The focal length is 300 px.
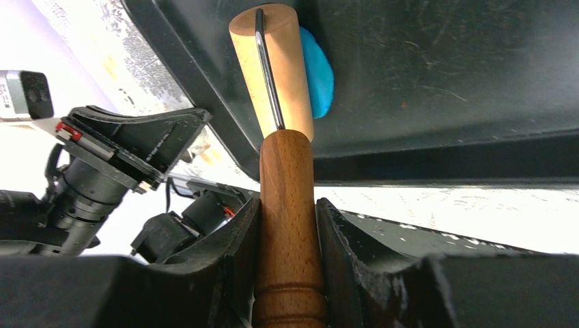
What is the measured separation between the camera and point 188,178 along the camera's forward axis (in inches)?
23.60

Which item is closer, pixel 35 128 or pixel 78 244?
pixel 35 128

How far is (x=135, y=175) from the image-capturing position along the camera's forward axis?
281 millimetres

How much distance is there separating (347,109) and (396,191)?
0.08 meters

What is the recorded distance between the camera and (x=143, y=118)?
0.923 feet

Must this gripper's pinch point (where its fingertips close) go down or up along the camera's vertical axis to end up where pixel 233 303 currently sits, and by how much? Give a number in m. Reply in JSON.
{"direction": "down", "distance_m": 0.020}

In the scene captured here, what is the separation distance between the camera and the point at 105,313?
0.03 meters

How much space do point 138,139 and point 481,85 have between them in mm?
279

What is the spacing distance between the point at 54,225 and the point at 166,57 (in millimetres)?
193

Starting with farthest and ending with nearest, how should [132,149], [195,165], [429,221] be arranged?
1. [195,165]
2. [132,149]
3. [429,221]

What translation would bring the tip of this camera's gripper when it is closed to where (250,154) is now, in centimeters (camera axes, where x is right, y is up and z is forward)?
(-4.7, 3.3, 19.0)

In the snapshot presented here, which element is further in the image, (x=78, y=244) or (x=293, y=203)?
(x=78, y=244)

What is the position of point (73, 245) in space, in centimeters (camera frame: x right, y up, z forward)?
(-21.2, -7.6, 28.3)

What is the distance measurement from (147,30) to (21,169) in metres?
0.51

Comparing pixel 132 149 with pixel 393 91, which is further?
pixel 132 149

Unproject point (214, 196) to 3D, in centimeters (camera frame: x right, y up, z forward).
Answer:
(-13.7, -5.1, 51.8)

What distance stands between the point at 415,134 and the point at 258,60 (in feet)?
0.36

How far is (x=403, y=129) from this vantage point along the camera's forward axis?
194 mm

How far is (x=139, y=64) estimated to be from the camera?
38.6 cm

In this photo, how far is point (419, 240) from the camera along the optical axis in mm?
263

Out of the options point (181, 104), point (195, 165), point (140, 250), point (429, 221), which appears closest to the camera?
point (429, 221)

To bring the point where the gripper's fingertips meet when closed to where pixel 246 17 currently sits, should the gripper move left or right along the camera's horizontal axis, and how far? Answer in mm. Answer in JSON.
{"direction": "left", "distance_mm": 25}

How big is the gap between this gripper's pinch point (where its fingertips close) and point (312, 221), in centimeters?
2.6

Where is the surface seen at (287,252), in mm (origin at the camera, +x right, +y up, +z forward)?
(-2, -32, 111)

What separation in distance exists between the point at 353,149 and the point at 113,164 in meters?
0.22

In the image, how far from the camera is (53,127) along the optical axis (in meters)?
0.27

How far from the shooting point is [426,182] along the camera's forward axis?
7.32 inches
